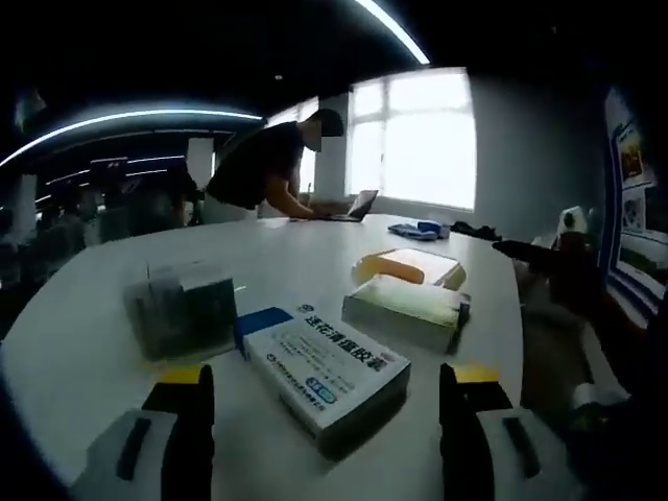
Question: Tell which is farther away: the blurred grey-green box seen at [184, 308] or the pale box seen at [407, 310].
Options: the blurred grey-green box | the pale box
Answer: the pale box

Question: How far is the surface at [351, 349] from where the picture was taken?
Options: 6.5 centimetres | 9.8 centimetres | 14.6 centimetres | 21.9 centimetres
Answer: 14.6 centimetres

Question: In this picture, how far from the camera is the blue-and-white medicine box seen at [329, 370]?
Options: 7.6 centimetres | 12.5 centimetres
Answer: 12.5 centimetres

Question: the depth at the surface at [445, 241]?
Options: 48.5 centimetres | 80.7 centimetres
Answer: 80.7 centimetres

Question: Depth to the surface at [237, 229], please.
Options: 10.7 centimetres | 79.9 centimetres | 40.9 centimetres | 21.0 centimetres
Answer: 79.9 centimetres

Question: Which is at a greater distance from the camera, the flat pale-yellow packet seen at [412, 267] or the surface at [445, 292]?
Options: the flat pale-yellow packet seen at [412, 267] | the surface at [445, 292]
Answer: the flat pale-yellow packet seen at [412, 267]

